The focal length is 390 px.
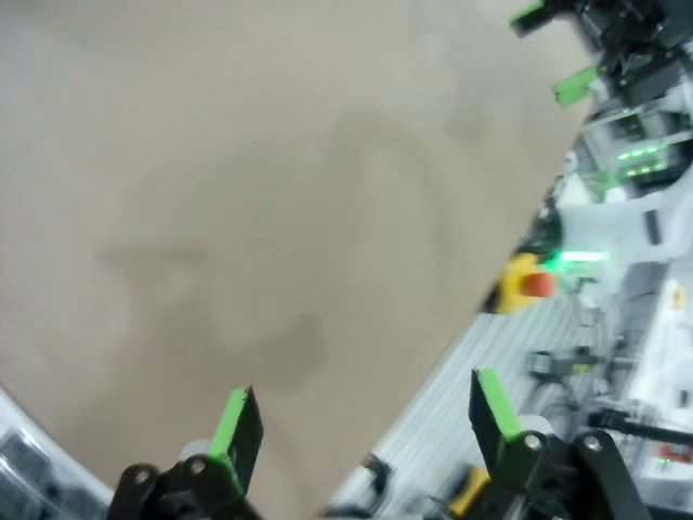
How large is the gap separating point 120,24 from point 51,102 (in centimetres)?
8.8

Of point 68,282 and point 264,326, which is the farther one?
point 264,326

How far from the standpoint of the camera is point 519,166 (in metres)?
0.432

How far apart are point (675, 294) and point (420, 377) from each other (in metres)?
0.904

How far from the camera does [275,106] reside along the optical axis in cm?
29.6

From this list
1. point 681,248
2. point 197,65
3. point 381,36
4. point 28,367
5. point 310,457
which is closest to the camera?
point 28,367

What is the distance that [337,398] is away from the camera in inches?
12.59

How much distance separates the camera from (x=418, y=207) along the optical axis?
359mm

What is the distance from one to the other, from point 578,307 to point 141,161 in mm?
769

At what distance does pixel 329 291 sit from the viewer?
317 millimetres

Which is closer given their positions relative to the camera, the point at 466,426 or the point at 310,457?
the point at 310,457

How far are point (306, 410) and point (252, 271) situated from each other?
120 millimetres

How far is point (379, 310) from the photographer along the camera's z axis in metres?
0.339

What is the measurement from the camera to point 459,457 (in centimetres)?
57.0

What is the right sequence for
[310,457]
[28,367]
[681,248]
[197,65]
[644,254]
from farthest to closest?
1. [644,254]
2. [681,248]
3. [310,457]
4. [197,65]
5. [28,367]

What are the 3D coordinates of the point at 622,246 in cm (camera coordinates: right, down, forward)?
(45.0, -5.6, 55.1)

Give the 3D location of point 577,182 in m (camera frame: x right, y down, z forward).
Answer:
(0.466, -0.204, 0.710)

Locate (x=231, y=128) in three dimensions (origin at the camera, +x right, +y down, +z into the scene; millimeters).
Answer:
(-96, -118, 280)

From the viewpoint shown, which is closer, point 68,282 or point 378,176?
point 68,282

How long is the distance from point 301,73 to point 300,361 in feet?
0.801

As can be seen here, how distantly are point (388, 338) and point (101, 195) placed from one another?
0.262 m

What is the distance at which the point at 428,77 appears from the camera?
1.214ft

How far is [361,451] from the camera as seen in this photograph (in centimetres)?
33.0
